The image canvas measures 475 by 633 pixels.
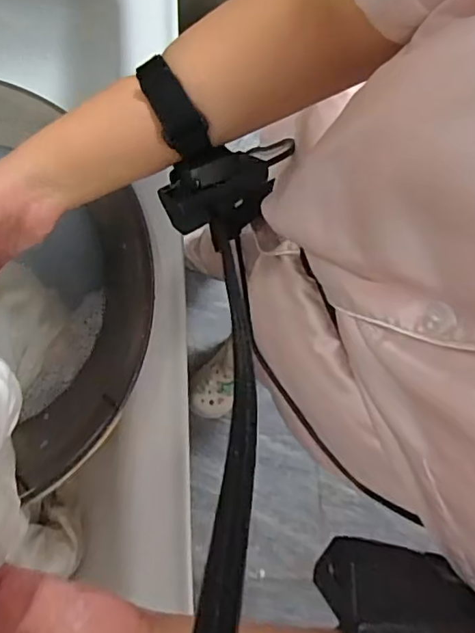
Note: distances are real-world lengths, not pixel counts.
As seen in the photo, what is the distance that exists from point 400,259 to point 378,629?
157 millimetres

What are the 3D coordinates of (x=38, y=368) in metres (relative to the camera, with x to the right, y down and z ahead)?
(-0.202, 0.047, 0.538)

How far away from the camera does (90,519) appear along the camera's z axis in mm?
578

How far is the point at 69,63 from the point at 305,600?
1.24 m

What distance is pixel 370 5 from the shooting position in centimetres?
26.9

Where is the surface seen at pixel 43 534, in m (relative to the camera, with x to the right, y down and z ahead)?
(-0.189, 0.194, 0.546)

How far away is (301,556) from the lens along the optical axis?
1.48 m

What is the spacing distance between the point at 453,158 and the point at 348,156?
0.06 meters

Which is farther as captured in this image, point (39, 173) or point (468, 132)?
point (39, 173)

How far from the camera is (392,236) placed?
262 millimetres

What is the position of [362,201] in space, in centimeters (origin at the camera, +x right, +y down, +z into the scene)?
(5.8, -6.0, 27.0)

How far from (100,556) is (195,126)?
438mm

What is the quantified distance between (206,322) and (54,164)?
1088mm

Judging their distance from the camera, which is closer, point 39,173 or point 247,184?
point 39,173

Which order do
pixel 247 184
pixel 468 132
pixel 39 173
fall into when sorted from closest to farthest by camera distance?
1. pixel 468 132
2. pixel 39 173
3. pixel 247 184

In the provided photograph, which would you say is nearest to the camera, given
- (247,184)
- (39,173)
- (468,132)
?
(468,132)

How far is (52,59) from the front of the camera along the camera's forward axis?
1.912 feet

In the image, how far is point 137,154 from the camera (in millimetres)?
316

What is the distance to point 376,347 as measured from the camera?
11.78 inches

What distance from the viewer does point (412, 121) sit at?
0.750ft

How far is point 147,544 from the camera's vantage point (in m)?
0.60

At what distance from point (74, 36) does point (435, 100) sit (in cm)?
51.3
